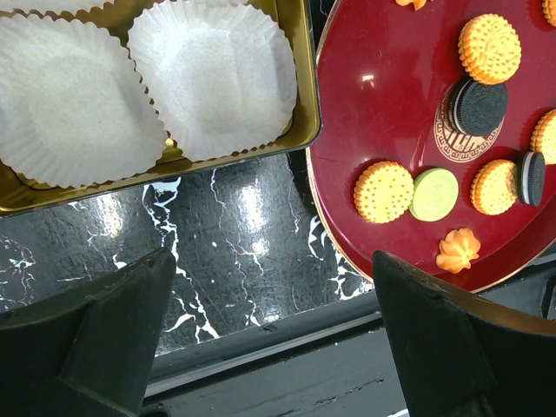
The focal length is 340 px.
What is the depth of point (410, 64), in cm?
24.1
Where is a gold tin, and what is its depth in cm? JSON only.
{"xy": [22, 195], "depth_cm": 16.9}
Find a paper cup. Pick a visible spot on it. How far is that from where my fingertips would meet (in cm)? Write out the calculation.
Where the fingertips would meet: at (274, 255), depth ≈ 14.9 cm
Paper cup: at (80, 125), depth ≈ 18.8 cm
Forward = object depth - fingertip depth = 18.8 - 14.9 = 3.9 cm
Right of the fingertips ≈ -10.9 cm
Down from the fingertips ≈ -6.8 cm
Straight-line distance = √(forward² + right² + down²) = √(3.9² + (-10.9)² + (-6.8)²) = 13.4 cm
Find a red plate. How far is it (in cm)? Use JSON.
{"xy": [391, 67], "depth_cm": 23.7}
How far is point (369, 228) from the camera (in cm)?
27.5
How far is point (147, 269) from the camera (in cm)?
11.5
